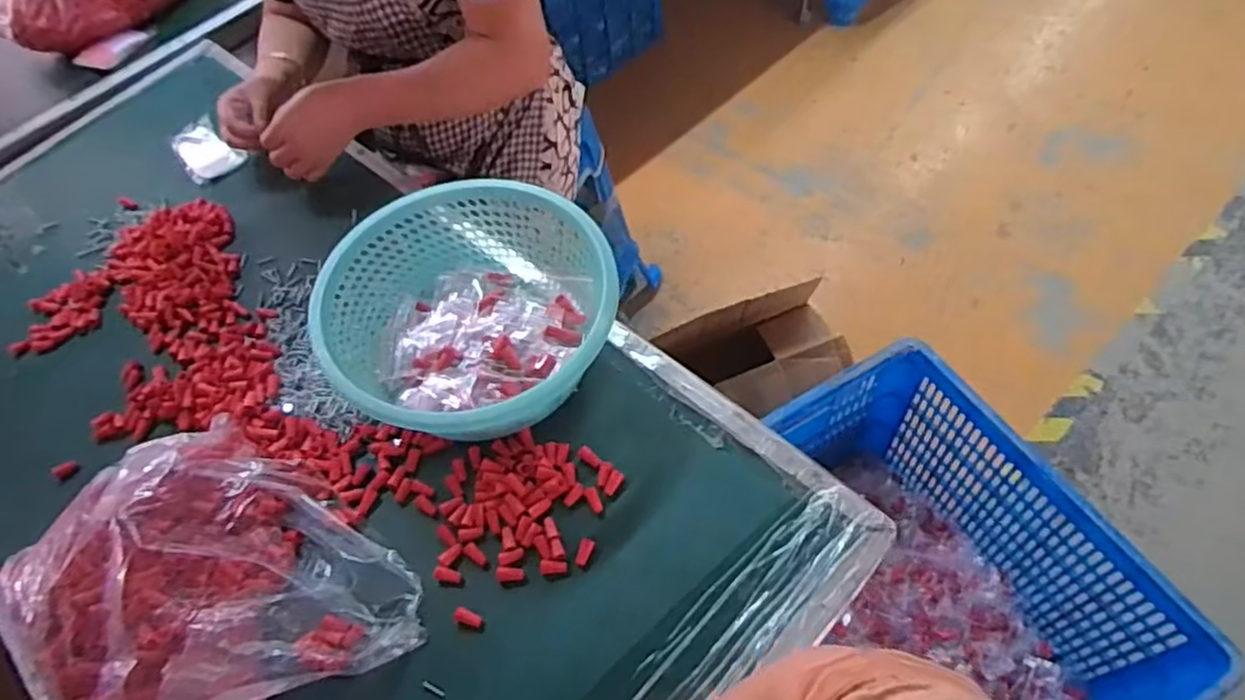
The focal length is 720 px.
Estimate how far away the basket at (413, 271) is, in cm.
70.0
